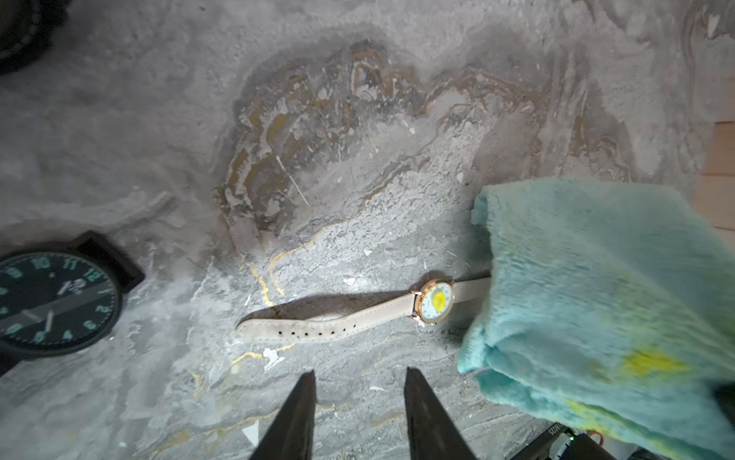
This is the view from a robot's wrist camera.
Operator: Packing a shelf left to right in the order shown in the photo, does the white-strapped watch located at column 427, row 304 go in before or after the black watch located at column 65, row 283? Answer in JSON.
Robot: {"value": "after"}
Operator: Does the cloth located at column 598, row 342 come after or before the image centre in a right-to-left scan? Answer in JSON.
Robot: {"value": "before"}
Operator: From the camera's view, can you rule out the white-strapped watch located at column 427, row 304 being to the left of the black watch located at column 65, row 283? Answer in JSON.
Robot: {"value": "yes"}
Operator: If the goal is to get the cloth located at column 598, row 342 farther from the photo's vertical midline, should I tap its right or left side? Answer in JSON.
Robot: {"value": "left"}
